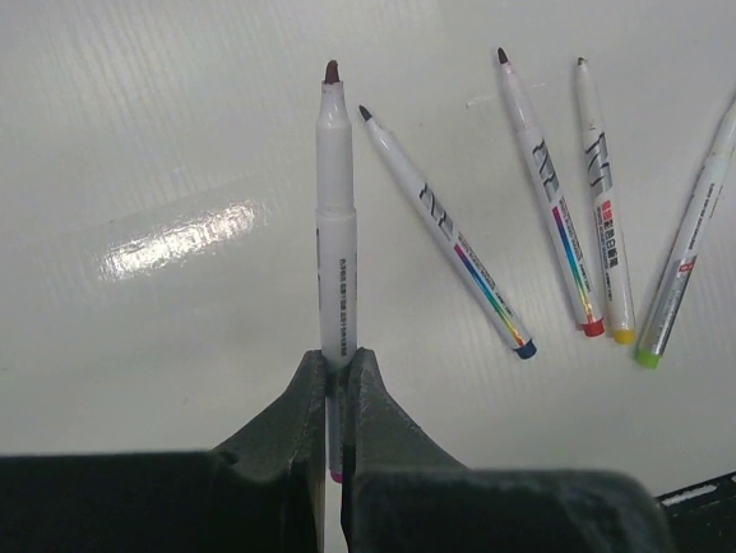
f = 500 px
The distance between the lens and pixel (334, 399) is 5.3 inches.
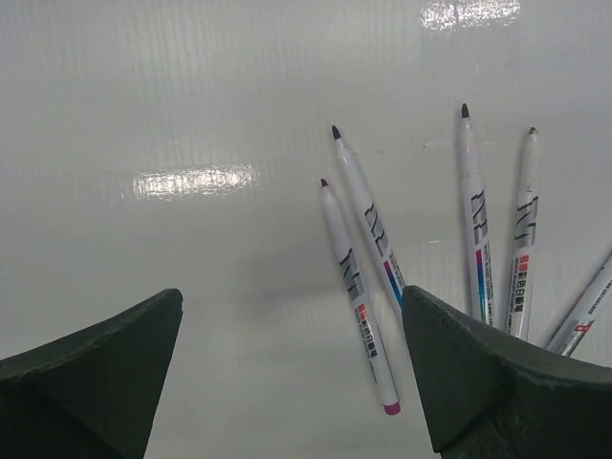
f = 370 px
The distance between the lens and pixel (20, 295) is 8.0 inches.
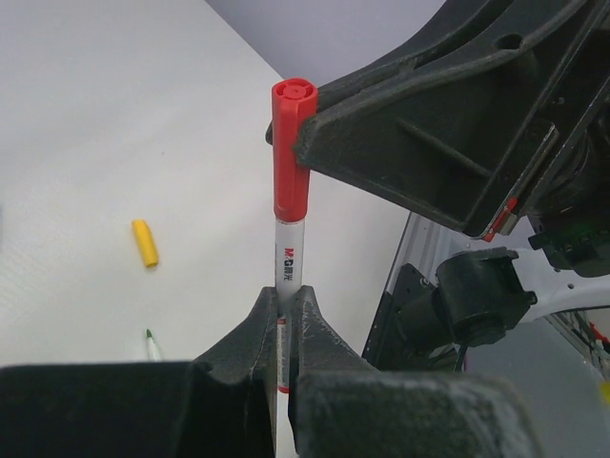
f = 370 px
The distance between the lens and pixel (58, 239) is 10.9 inches.
